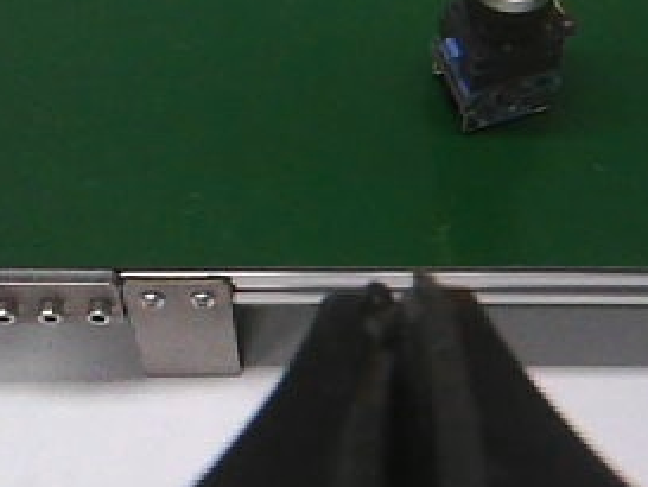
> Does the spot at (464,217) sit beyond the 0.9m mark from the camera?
Nope.
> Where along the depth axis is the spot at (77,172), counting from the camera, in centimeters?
38.0
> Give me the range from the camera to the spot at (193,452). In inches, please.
16.0
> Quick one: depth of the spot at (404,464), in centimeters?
10.9
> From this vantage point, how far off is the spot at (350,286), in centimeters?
36.4
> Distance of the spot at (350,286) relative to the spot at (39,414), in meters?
0.123
